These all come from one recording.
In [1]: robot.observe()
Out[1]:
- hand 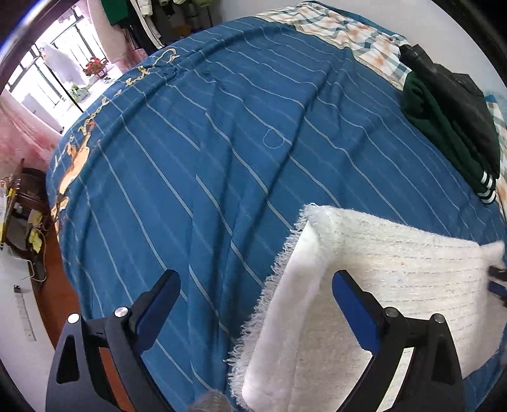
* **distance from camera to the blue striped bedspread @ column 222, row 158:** 24.8 cm.
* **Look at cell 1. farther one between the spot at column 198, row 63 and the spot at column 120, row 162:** The spot at column 198, row 63.
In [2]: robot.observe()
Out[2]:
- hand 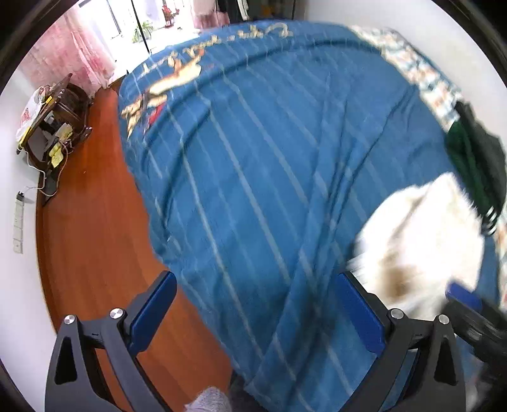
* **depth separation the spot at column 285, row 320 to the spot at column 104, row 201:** 39.3 cm.
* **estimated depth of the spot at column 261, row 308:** 22.1 cm.
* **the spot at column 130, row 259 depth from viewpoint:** 55.1 cm.
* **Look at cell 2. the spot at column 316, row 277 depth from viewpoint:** 22.9 cm.
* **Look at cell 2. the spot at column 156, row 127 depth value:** 30.2 cm.
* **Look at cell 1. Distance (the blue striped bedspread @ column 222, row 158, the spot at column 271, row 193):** 8.0 cm.
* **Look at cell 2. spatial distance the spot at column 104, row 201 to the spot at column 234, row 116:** 64.5 cm.
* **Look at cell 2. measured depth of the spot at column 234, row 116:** 30.6 cm.
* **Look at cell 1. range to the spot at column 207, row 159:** 24.7 cm.
